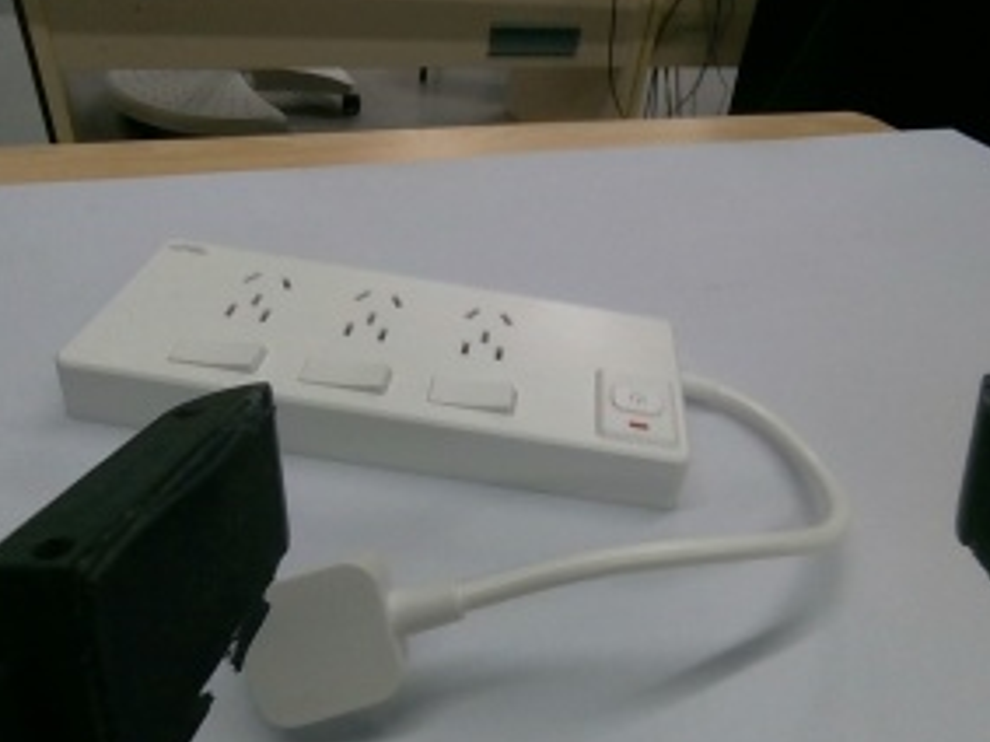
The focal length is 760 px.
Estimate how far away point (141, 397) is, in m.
0.252
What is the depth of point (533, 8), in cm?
151.9
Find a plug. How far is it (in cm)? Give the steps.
Location: (327, 652)
Edge pixels: (247, 666), (459, 605)
Span in the image = √((459 - 247)² + (666 - 605)²) = 221 px
Actual span ≈ 5.2 cm
Depth = focal length · actual span / span in the image = 760 · 5.2 / 221 = 17.9 cm
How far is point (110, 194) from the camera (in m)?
0.378
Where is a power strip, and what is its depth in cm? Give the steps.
Location: (435, 376)
Edge pixels: (88, 322), (679, 416)
Span in the image = √((679 - 88)² + (416 - 322)²) = 598 px
Actual span ≈ 20.9 cm
Depth = focal length · actual span / span in the image = 760 · 20.9 / 598 = 26.6 cm
